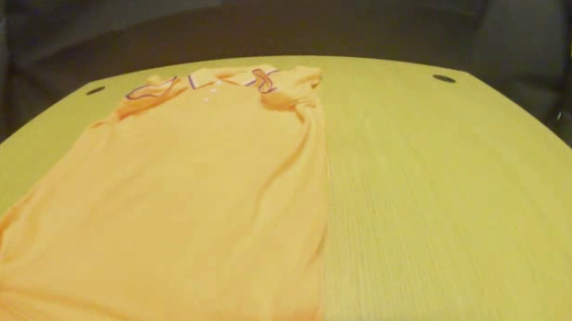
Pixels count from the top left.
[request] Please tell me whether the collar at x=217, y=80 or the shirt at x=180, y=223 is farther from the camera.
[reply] collar
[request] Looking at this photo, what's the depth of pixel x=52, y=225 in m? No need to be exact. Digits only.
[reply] 0.19
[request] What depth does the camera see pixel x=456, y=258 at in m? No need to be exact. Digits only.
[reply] 0.16
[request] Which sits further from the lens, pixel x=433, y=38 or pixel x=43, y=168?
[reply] pixel x=433, y=38
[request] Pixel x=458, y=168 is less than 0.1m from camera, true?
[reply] no
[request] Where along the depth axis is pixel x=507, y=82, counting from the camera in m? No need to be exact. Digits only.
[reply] 0.61
